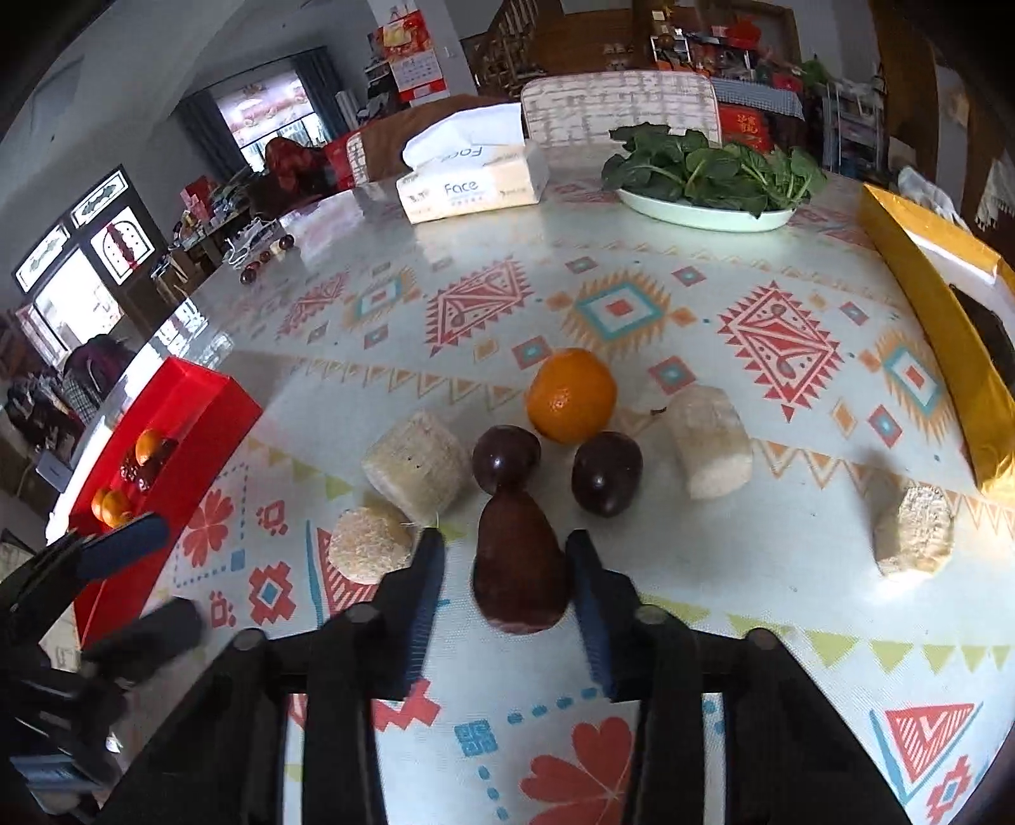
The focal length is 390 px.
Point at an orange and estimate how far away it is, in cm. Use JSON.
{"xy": [572, 393], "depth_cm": 13.2}
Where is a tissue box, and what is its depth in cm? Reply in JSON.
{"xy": [481, 179], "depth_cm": 30.5}
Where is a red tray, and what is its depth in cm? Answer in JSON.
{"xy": [195, 405], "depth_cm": 27.9}
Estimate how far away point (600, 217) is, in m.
0.277
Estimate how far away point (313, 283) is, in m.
0.356
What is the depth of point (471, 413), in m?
0.181
